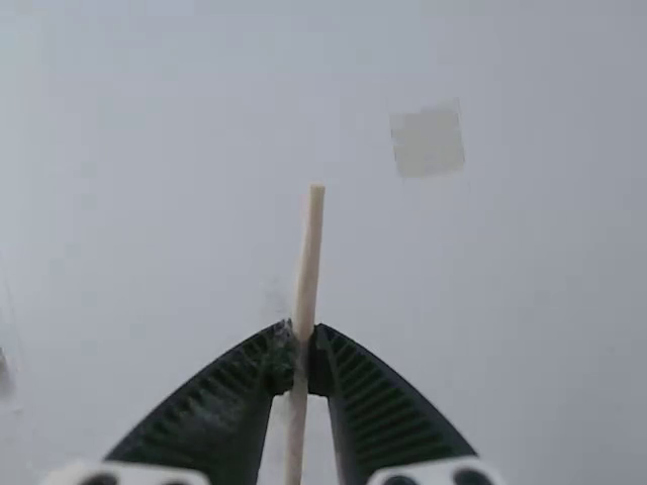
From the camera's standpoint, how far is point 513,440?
0.388 meters

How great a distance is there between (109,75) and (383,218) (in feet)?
0.901

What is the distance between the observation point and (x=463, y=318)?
386 mm

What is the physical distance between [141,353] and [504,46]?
1.414 feet

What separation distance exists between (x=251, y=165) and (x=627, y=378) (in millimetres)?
346

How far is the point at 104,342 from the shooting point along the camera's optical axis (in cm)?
47.6

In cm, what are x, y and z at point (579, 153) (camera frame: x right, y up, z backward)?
(19.1, 6.4, -34.0)

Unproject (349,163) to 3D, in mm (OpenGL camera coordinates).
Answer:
(25, 66, -389)

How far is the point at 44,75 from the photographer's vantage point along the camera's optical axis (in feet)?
1.388

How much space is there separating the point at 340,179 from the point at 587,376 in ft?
0.826

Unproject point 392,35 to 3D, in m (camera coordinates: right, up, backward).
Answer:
(0.057, 0.160, -0.361)

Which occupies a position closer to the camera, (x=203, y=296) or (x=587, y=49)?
(x=587, y=49)

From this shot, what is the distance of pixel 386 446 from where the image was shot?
0.084 metres

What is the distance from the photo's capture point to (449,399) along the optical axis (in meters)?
0.400

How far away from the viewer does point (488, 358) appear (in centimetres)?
38.5

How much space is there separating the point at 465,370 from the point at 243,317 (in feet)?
0.672

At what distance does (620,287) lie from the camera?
0.342m

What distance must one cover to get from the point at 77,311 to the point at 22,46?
25.7cm

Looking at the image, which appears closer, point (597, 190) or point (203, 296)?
point (597, 190)

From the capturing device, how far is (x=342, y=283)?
16.06 inches
